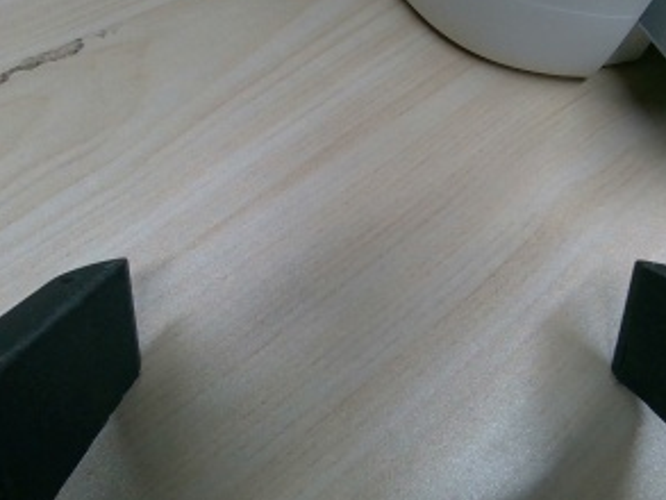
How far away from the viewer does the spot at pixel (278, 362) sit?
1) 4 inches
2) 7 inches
1) 4 inches
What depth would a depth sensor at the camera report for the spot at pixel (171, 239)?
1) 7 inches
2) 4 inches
2) 4 inches
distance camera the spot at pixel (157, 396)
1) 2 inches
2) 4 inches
2) 4 inches
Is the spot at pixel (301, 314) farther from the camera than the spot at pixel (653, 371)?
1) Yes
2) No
1) Yes
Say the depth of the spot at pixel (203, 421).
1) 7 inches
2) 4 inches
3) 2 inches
2) 4 inches
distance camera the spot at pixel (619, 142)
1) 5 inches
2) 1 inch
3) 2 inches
1) 5 inches
